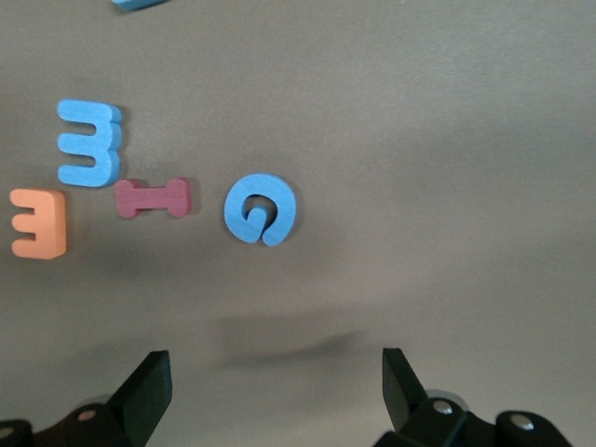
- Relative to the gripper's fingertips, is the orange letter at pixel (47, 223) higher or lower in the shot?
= higher
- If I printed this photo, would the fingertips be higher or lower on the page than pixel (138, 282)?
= lower
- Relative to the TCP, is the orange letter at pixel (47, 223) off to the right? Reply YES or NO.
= NO
